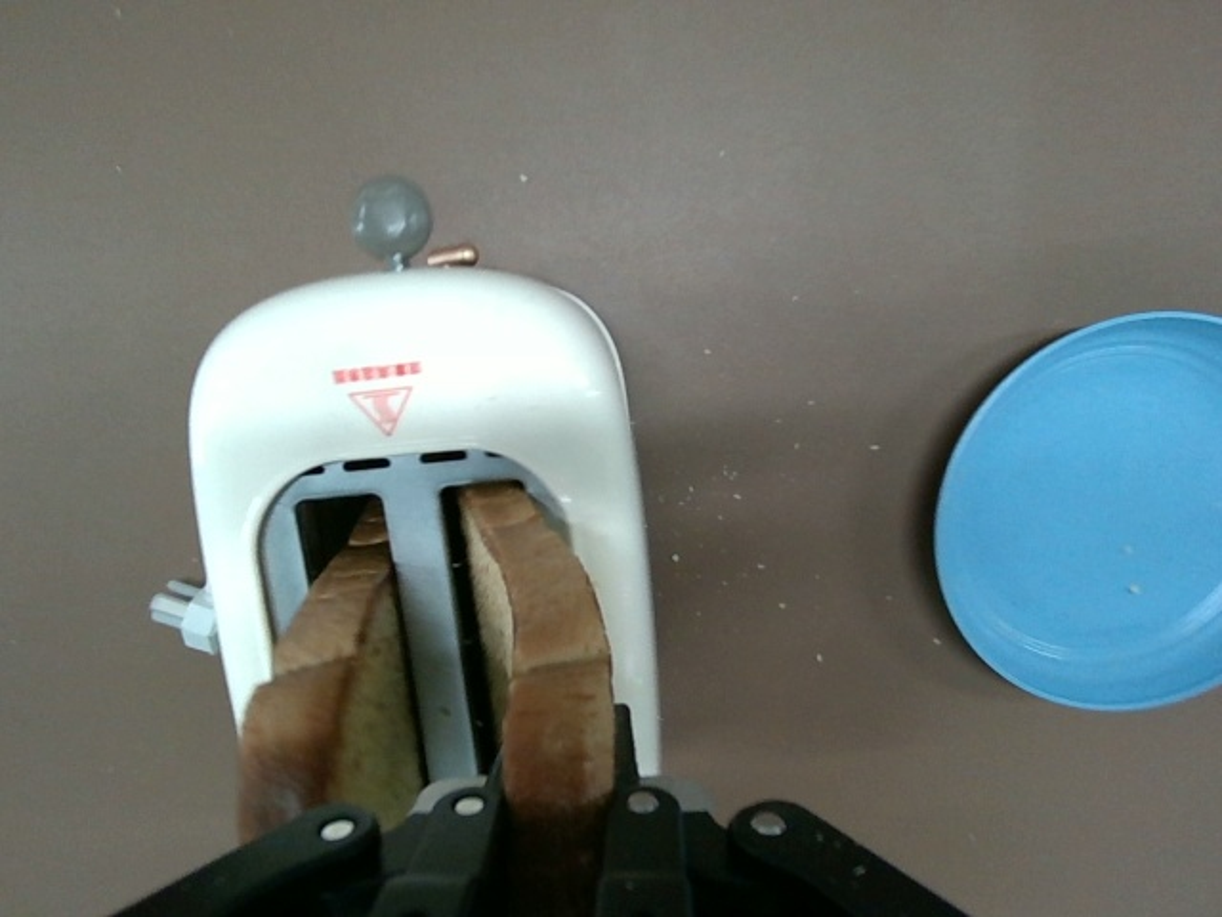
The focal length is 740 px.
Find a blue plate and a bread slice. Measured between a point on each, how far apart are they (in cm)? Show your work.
Blue plate: at (1079, 505), depth: about 37.6 cm
Bread slice: at (329, 726), depth: about 15.5 cm
Gap across the image: about 30.0 cm
Depth gap = 37.6 - 15.5 = 22.1 cm
Total distance = sqrt(gap across the image^2 + depth gap^2) = sqrt(30.0^2 + 22.1^2) = 37.3 cm
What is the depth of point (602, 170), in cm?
35.0
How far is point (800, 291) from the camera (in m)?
0.361
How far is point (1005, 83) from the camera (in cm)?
34.4
